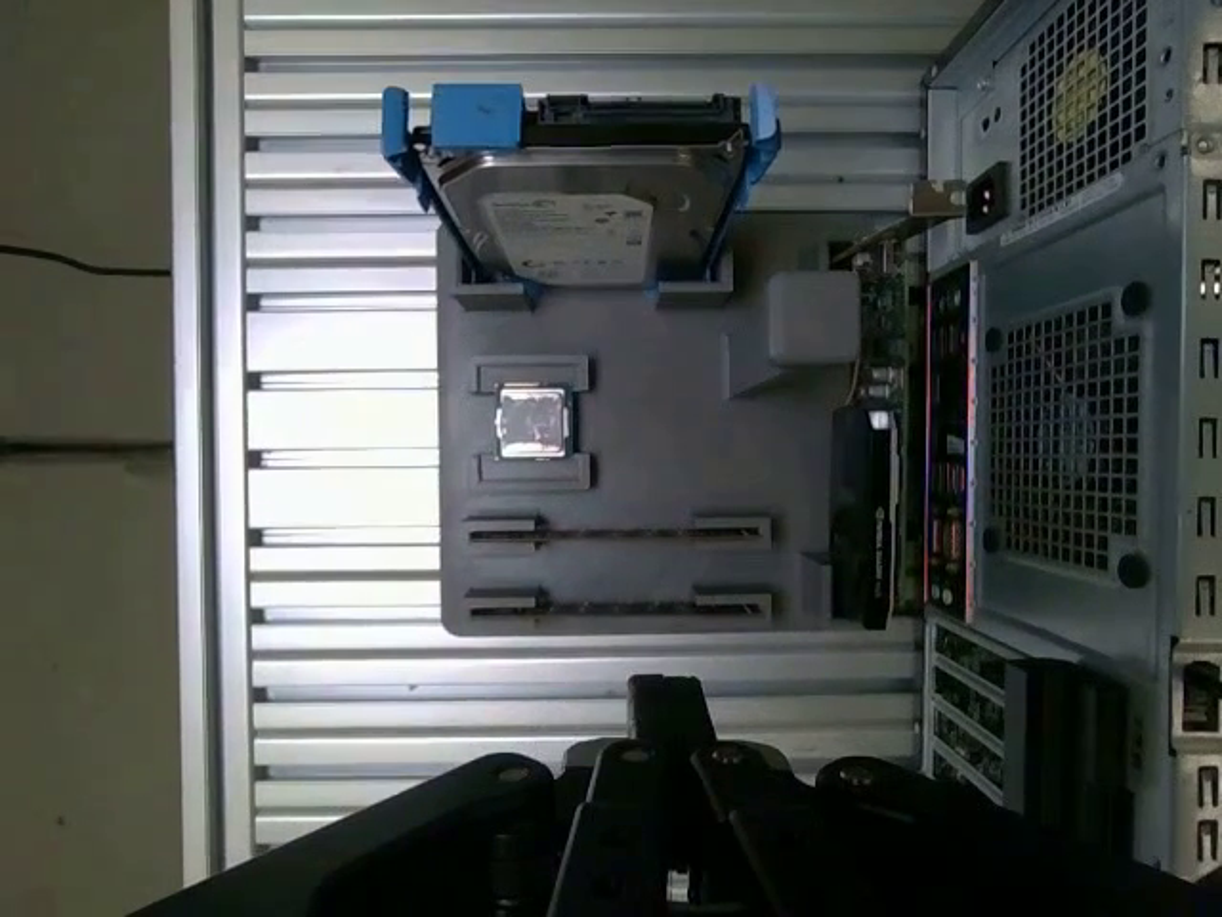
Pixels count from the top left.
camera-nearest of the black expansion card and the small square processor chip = black expansion card
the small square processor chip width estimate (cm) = 3.5
